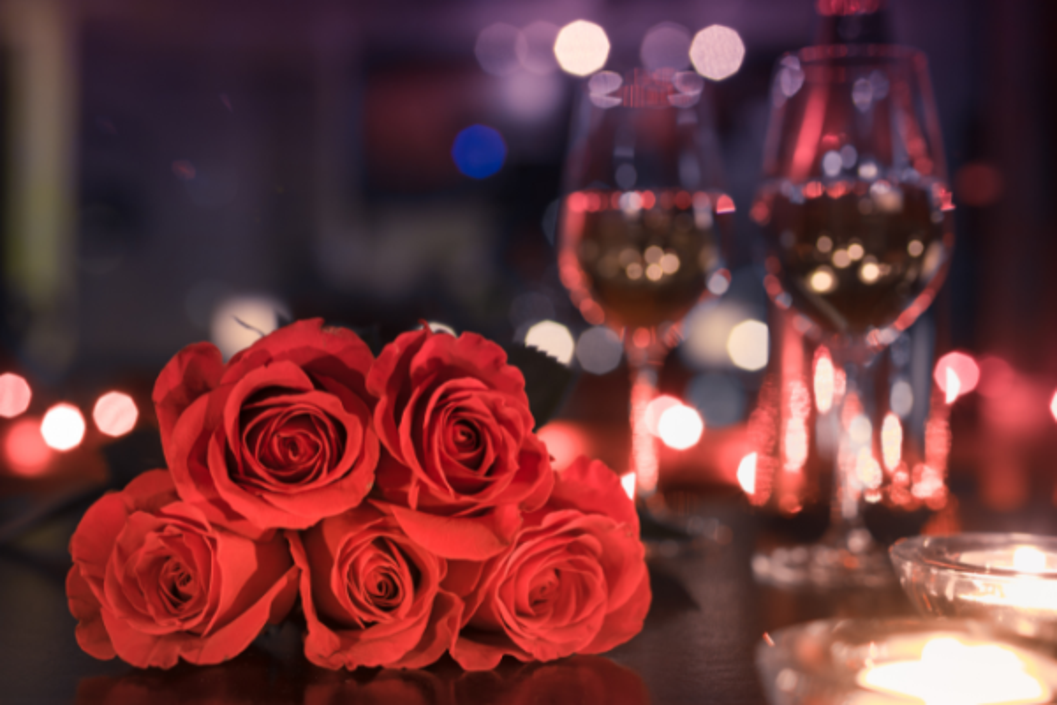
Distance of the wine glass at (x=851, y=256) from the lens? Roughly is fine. 0.60 m
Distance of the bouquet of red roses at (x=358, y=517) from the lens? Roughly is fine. 0.44 m
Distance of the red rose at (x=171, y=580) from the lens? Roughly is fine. 0.43 m
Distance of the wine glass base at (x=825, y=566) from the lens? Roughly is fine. 0.59 m
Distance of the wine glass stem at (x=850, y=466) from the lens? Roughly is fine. 0.62 m
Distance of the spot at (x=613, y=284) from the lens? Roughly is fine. 0.70 m
